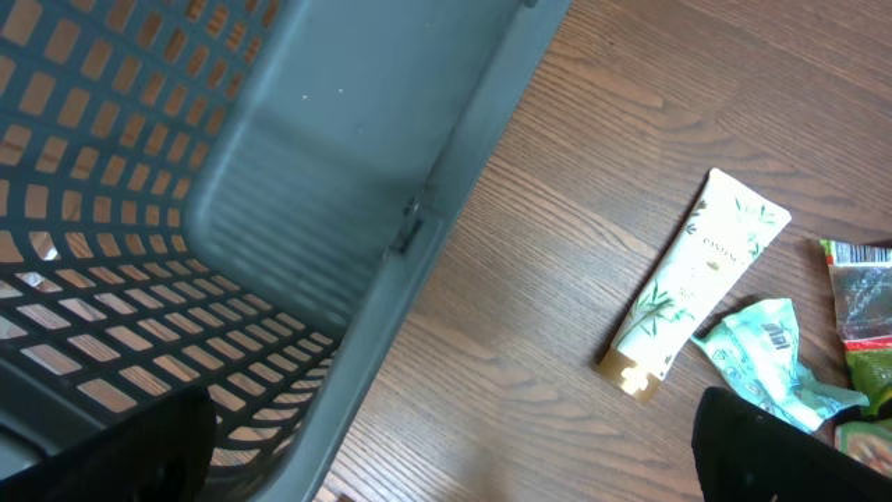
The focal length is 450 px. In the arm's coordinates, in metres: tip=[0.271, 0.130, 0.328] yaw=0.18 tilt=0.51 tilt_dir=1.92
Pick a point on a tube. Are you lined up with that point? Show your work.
Tube: at (735, 222)
Spot straight below the gripper: (480, 305)
Offset right in the picture ≈ 0.221 m
Offset up in the picture ≈ 0.077 m
Picture right, in the arm's axes = (cos(yaw), sin(yaw)) = (cos(0.18), sin(0.18)) = (0.984, 0.179)
Picture up, in the arm's axes = (-sin(yaw), cos(yaw)) = (-0.179, 0.984)
Move = offset right × picture right + offset up × picture up = 0.221 × (0.984, 0.179) + 0.077 × (-0.179, 0.984) = (0.204, 0.115) m
Goal = tip + move = (0.271, 0.130) + (0.204, 0.115) = (0.475, 0.245) m
Distance to move = √(0.204² + 0.115²) = 0.234 m
Lined up (within 0.02 m)? 0.234 ≥ 0.02, so no
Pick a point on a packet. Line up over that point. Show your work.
Packet: at (750, 346)
Spot straight below the gripper: (480, 305)
Offset right in the picture ≈ 0.227 m
Offset up in the picture ≈ -0.029 m
Picture right, in the arm's axes = (cos(yaw), sin(yaw)) = (cos(0.18), sin(0.18)) = (0.984, 0.179)
Picture up, in the arm's axes = (-sin(yaw), cos(yaw)) = (-0.179, 0.984)
Move = offset right × picture right + offset up × picture up = 0.227 × (0.984, 0.179) + (-0.029) × (-0.179, 0.984) = (0.229, 0.012) m
Goal = tip + move = (0.271, 0.130) + (0.229, 0.012) = (0.500, 0.142) m
Distance to move = √(0.229² + 0.012²) = 0.229 m
Lined up to begin with (within 0.02 m)? 0.229 ≥ 0.02, so no
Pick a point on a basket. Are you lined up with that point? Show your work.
Basket: at (248, 138)
Spot straight below the gripper: (480, 305)
Offset right in the picture ≈ -0.238 m
Offset up in the picture ≈ 0.167 m
Picture right, in the arm's axes = (cos(yaw), sin(yaw)) = (cos(0.18), sin(0.18)) = (0.984, 0.179)
Picture up, in the arm's axes = (-sin(yaw), cos(yaw)) = (-0.179, 0.984)
Move = offset right × picture right + offset up × picture up = -0.238 × (0.984, 0.179) + 0.167 × (-0.179, 0.984) = (-0.264, 0.122) m
Goal = tip + move = (0.271, 0.130) + (-0.264, 0.122) = (0.007, 0.252) m
Distance to move = √((-0.264)² + 0.122²) = 0.291 m
Lined up (within 0.02 m)? 0.291 ≥ 0.02, so no
